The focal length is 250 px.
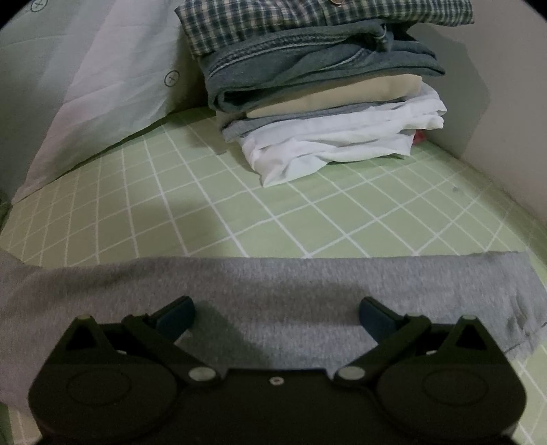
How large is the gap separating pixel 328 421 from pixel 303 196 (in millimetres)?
205

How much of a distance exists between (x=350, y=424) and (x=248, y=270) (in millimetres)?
138

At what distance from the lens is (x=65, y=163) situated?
0.277m

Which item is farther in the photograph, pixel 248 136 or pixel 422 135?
pixel 422 135

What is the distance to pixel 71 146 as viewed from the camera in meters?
0.269

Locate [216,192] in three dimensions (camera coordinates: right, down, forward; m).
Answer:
(-0.058, -0.042, 0.236)

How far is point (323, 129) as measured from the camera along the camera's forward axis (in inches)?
9.09

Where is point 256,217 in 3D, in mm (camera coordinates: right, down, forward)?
(-17, -16, 211)

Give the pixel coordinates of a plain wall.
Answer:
(513, 103)

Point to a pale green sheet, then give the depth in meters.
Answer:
[308, 212], 0.216 meters

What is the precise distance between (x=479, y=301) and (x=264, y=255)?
6.93 inches

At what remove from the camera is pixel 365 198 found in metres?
0.233

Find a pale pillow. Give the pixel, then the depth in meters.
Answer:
[89,103], 0.250 meters

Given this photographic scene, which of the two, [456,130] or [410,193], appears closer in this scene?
[410,193]

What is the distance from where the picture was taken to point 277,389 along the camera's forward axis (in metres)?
0.050

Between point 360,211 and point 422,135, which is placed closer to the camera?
point 360,211

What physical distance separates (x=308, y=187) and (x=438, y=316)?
164 mm

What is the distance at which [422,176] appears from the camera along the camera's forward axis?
0.885 ft

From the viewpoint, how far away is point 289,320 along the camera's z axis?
0.484ft

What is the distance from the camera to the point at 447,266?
0.174 m
